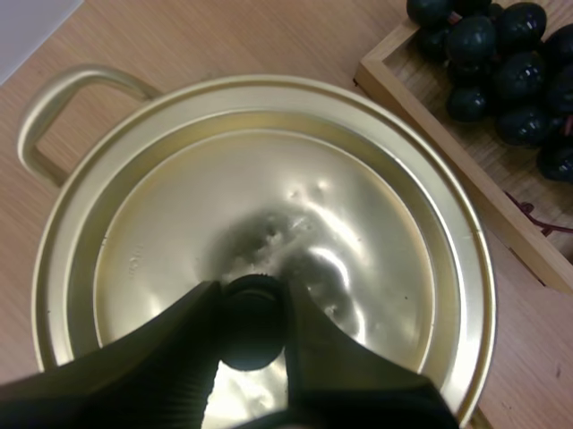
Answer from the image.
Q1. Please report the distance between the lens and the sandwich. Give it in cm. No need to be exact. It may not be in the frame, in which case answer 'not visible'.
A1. not visible

Q2. Hey, which is nearer the camera, the surface at (209,48) or the dark knob? It may not be in the frame, in which case answer 'not visible'.
A2. The dark knob.

